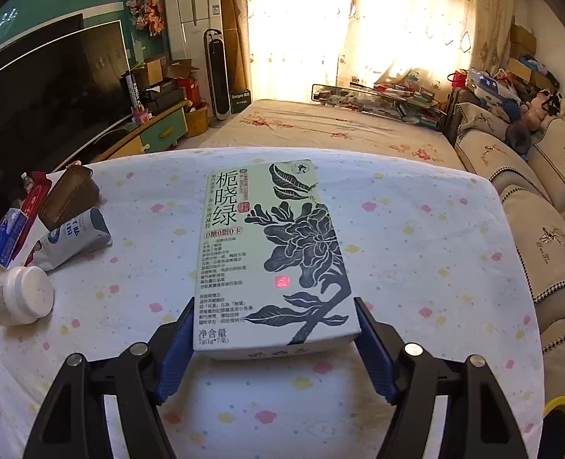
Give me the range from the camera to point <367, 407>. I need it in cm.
9.2 cm.
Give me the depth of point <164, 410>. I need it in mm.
88 mm.
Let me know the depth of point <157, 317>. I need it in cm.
12.6 cm.
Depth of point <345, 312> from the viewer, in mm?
96 mm.
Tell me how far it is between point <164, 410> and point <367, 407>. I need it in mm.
106 mm.
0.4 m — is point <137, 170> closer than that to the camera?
Yes.
